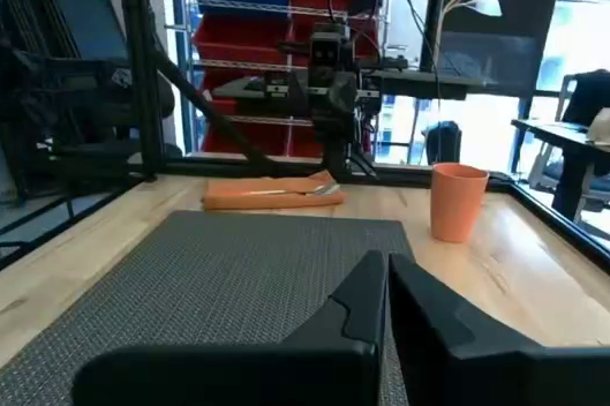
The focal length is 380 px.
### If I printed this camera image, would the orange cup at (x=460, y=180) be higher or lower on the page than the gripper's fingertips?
The orange cup at (x=460, y=180) is higher in the camera image.

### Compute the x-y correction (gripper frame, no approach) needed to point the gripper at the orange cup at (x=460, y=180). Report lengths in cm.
The alignment correction needed for the orange cup at (x=460, y=180) in the tool frame is 13.4 centimetres right and 9.0 centimetres down.

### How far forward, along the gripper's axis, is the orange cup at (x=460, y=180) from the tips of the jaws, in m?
The orange cup at (x=460, y=180) is 0.386 metres ahead.

